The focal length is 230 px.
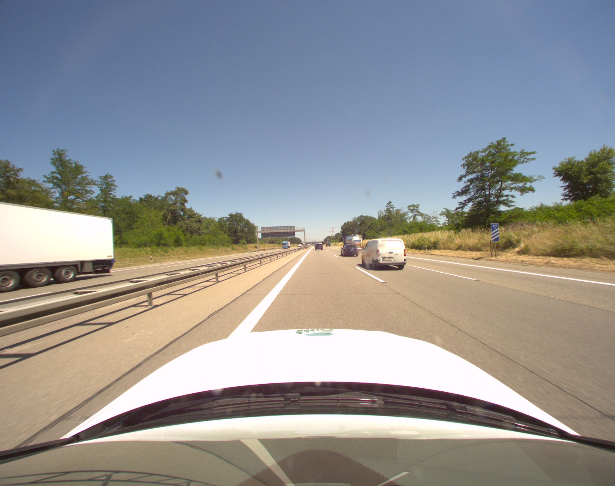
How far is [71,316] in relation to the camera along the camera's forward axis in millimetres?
3648

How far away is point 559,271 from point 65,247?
87.4 feet

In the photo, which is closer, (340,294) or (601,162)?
(340,294)

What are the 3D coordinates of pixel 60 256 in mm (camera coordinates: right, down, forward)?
(-13942, 821, 12778)

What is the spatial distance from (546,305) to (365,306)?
166 inches

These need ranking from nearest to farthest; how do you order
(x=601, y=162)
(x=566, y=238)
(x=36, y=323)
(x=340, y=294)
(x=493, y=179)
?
1. (x=36, y=323)
2. (x=340, y=294)
3. (x=566, y=238)
4. (x=493, y=179)
5. (x=601, y=162)

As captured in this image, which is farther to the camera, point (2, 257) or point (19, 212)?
point (19, 212)

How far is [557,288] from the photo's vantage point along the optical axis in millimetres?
7353

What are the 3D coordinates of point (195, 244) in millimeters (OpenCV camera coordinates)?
(-29392, 715, 58319)

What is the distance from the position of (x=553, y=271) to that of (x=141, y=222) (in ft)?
190

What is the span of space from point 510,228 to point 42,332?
111 feet

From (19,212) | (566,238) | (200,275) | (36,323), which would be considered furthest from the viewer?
(566,238)

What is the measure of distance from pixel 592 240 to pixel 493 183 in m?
21.8

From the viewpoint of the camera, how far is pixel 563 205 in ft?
115

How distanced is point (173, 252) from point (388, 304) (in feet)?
146

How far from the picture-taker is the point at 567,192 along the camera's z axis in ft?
165

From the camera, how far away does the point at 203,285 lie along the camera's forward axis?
354 inches

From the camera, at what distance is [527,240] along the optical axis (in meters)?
17.4

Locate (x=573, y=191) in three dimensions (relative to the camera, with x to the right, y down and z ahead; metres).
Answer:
(56.50, -10.58, 49.60)

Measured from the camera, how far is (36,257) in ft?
38.3

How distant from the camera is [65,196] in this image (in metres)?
35.8

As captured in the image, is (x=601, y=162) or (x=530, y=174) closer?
(x=530, y=174)

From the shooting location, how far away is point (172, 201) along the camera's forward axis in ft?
190
